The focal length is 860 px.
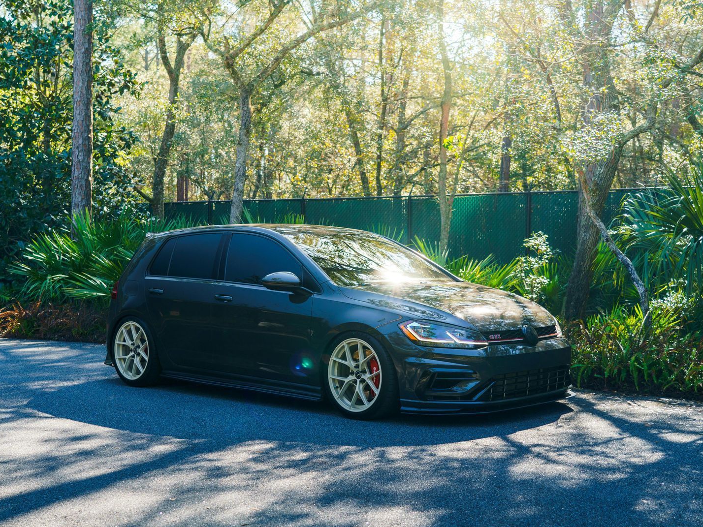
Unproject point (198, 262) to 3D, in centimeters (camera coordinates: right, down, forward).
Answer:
(-147, -1, 826)

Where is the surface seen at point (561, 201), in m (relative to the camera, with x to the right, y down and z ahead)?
(3.84, -1.14, 15.78)

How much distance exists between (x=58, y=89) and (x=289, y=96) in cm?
984

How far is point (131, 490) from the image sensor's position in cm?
501

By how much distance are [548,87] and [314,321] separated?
22.6 feet

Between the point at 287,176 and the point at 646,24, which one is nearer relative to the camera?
the point at 646,24

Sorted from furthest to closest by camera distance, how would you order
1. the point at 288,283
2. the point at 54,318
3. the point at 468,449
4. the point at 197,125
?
1. the point at 197,125
2. the point at 54,318
3. the point at 288,283
4. the point at 468,449

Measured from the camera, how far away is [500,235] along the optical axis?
1668 centimetres

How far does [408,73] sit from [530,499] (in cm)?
2611

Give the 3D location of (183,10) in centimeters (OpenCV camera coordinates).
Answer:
(-356, -536, 1824)

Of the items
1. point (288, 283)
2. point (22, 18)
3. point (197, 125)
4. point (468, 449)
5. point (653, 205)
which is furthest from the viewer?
point (197, 125)

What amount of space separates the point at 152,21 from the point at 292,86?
868 cm

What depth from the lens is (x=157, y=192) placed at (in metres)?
31.6

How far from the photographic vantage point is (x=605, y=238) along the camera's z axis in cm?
1024

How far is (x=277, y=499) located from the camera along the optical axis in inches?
190

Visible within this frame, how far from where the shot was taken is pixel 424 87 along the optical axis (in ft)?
99.7

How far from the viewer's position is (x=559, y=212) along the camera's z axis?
51.7 feet

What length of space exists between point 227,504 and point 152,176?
37.0 m

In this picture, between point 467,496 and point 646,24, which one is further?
point 646,24

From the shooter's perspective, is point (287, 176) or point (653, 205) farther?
point (287, 176)

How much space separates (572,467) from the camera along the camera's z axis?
5487mm

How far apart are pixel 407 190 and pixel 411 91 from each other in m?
5.17

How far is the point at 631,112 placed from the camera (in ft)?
51.6
